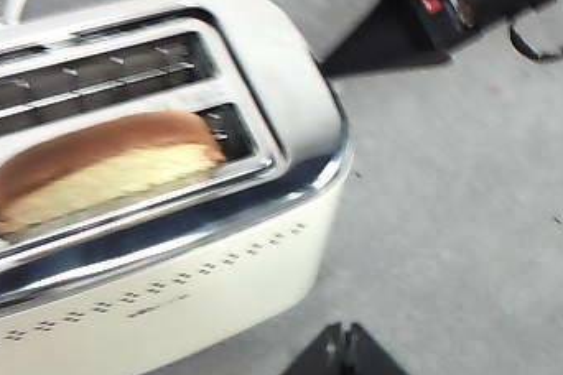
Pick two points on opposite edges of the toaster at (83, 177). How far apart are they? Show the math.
Real size ≈ 21.3 cm
Edges: (31, 22), (148, 369)
Apparent size = √((148 - 31)² + (369 - 22)²) = 366 px
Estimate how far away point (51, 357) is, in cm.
38.7
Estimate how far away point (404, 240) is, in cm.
57.3
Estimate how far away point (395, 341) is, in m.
0.53
